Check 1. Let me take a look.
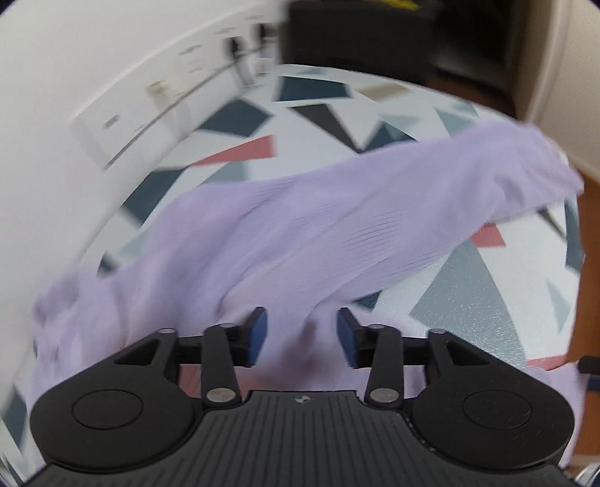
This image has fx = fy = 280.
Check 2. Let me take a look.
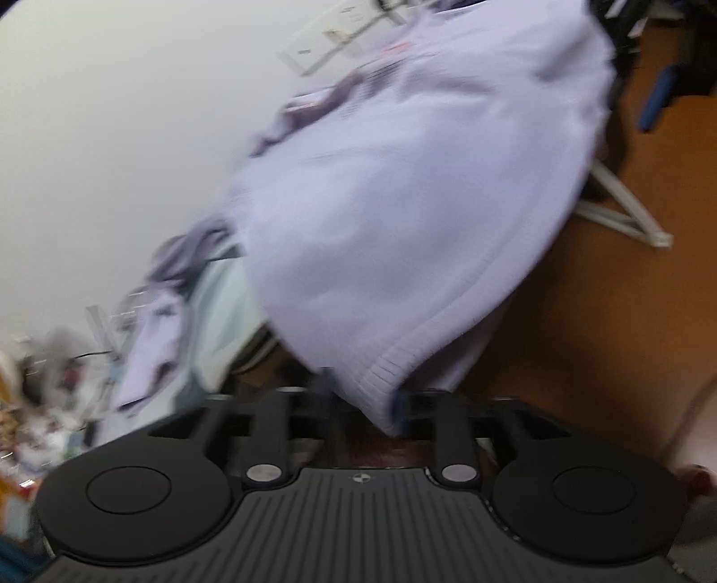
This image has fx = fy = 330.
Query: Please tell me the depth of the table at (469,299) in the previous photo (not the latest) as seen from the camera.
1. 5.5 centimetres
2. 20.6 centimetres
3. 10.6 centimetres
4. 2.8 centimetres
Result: 2.
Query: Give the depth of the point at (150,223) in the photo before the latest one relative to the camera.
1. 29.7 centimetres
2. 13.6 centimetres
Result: 1.
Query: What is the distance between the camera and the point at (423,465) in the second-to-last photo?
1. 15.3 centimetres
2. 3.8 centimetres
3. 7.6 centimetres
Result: 2.
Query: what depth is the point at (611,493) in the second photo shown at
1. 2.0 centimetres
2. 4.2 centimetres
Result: 2.
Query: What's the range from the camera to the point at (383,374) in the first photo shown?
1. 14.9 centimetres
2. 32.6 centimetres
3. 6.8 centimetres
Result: 3.
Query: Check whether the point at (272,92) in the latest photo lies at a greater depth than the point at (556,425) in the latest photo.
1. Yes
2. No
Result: 1.
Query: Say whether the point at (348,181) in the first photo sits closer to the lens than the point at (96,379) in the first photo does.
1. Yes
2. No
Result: 2.
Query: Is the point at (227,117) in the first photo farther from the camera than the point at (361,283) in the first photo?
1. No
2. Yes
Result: 2.
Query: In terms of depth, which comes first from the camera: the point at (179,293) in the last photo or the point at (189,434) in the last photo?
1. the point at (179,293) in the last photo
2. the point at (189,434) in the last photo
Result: 2.
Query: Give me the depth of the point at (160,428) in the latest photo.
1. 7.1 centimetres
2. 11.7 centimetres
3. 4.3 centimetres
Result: 1.
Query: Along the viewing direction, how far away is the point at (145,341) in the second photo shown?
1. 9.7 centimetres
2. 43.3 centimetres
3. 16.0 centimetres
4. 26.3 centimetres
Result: 2.
